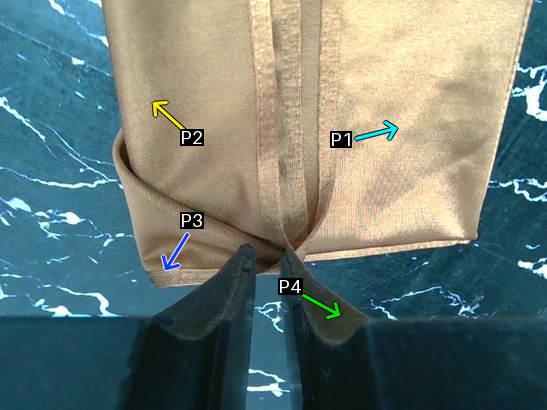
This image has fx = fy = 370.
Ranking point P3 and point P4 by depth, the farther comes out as point P3.
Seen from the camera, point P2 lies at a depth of 14.0 cm.
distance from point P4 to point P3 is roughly 10.4 cm
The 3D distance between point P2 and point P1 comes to 10.4 cm.
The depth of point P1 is 16.7 cm.
